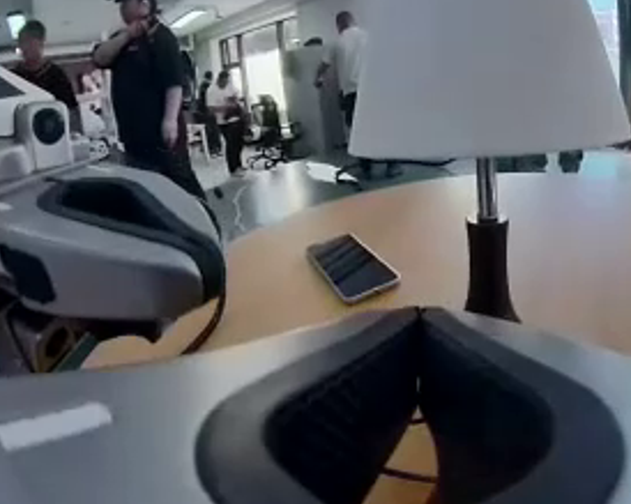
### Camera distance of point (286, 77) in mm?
4667

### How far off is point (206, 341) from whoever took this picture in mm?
415

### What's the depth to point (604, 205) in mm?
462

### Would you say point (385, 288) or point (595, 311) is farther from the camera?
point (385, 288)

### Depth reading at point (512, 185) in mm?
630

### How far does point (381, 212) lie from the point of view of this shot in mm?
640

